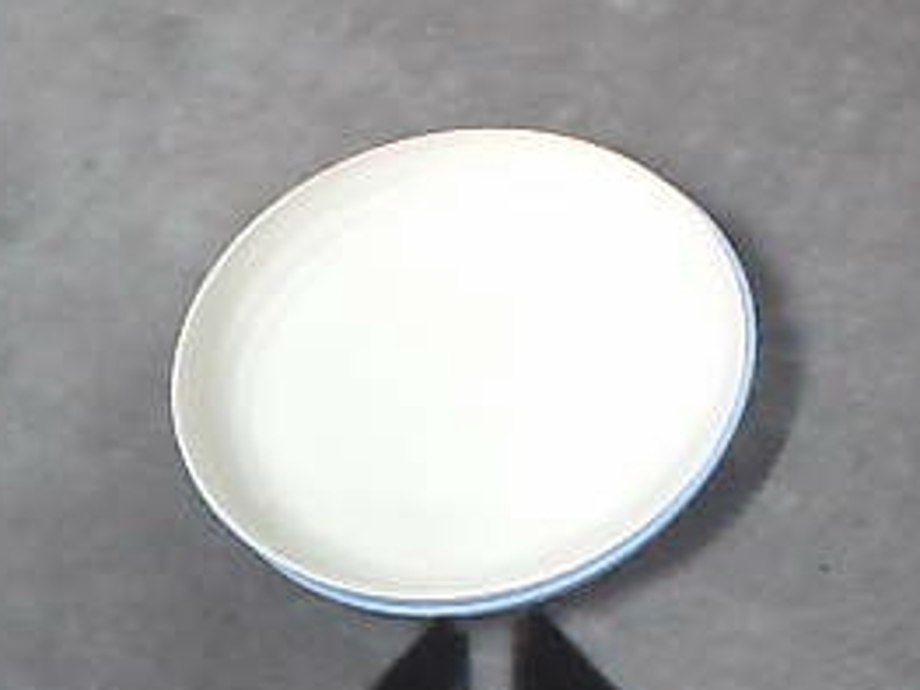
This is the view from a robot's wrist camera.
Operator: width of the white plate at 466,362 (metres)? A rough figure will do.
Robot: 0.21 m
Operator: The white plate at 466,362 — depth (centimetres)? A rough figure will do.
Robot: 57 cm
